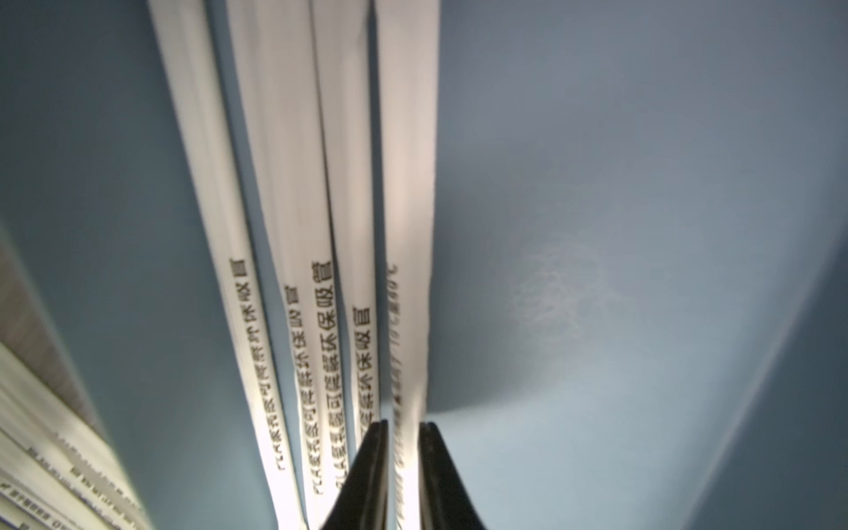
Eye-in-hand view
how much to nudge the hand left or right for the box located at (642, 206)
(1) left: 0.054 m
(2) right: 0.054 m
2
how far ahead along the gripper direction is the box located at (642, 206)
0.007 m
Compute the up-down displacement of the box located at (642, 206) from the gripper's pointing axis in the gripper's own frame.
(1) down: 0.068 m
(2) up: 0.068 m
2
